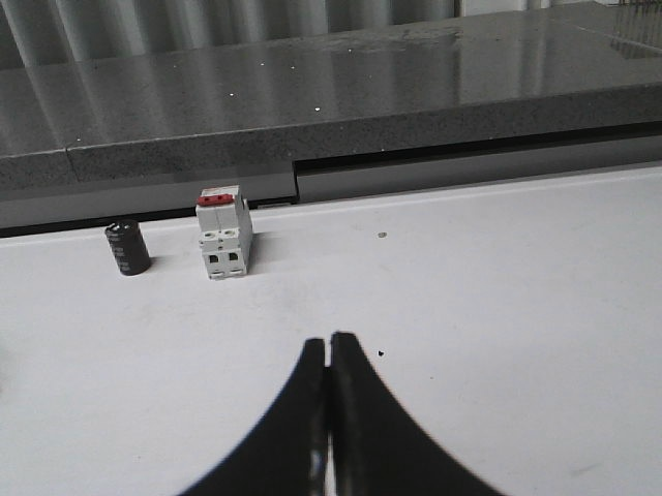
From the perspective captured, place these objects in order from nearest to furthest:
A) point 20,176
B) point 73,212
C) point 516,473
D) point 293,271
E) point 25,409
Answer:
1. point 516,473
2. point 25,409
3. point 293,271
4. point 20,176
5. point 73,212

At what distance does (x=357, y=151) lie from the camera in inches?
21.15

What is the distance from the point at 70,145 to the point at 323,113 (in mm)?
266

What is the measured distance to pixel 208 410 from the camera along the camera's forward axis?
334mm

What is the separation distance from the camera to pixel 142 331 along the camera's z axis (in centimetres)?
41.5

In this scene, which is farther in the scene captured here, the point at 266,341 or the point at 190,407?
the point at 266,341

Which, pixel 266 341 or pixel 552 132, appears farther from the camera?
pixel 552 132

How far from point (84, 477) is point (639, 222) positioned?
489 millimetres

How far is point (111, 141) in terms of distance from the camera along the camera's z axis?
1.746 feet

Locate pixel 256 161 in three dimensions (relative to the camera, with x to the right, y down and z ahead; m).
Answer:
(-0.076, -0.079, 0.540)

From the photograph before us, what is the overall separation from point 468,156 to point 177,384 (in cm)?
39.0

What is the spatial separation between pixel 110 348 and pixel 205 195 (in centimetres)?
15.2

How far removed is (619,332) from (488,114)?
256 millimetres

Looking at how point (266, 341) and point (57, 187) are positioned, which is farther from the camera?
point (57, 187)

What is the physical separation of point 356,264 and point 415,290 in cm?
6.7

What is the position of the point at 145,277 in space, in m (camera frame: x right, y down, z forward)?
(-0.173, 0.039, 0.485)

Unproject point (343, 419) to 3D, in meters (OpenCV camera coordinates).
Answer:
(0.003, 0.030, 0.084)

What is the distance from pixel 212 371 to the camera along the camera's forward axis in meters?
0.366

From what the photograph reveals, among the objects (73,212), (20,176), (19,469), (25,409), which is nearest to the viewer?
(19,469)

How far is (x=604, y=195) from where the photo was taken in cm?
52.2

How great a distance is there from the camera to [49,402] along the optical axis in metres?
0.358

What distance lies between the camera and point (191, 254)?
20.14 inches

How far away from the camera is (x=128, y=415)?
338 millimetres
